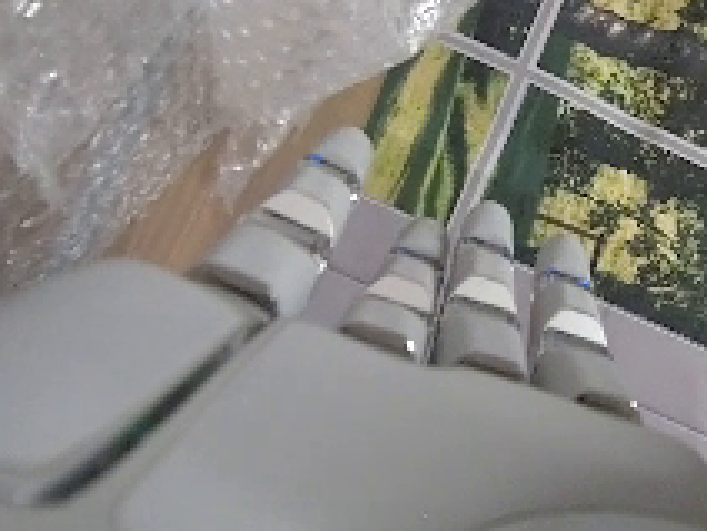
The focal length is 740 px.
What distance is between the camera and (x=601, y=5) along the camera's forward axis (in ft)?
1.59

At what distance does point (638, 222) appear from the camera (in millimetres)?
471

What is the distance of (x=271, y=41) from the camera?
0.773 feet

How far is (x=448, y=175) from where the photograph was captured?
0.50m

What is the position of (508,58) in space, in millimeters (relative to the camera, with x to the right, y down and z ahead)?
(105, -131, 497)

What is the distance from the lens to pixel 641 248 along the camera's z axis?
469 mm

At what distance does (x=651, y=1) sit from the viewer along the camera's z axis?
1.560ft

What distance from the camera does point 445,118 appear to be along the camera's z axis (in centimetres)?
50.2

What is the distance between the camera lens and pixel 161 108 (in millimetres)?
264

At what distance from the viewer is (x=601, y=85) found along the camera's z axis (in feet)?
1.58
